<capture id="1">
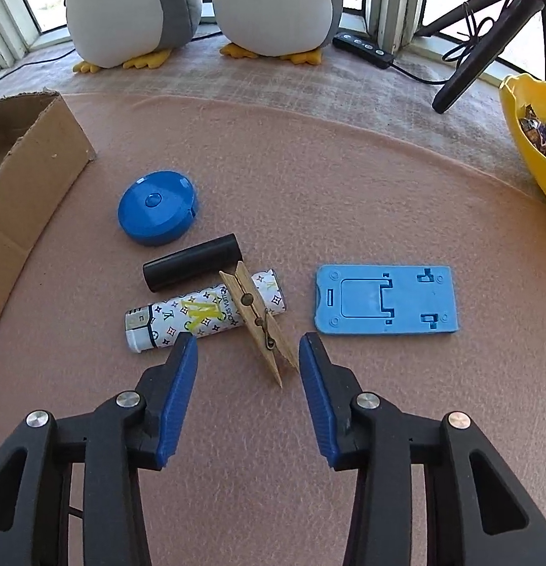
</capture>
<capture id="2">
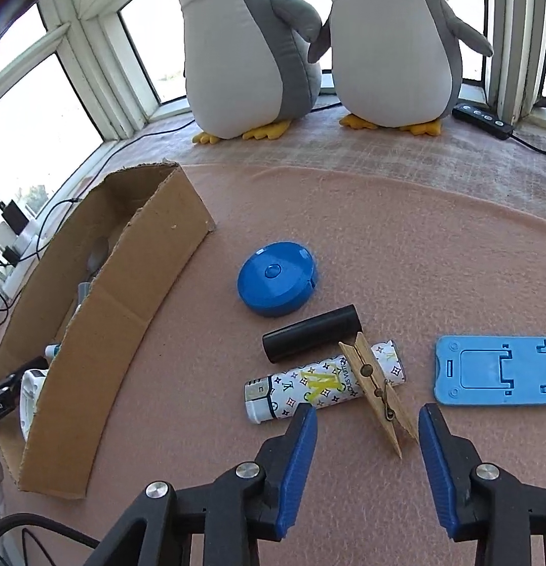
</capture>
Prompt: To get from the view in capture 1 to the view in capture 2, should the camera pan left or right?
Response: left

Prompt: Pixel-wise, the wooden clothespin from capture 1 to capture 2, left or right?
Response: right

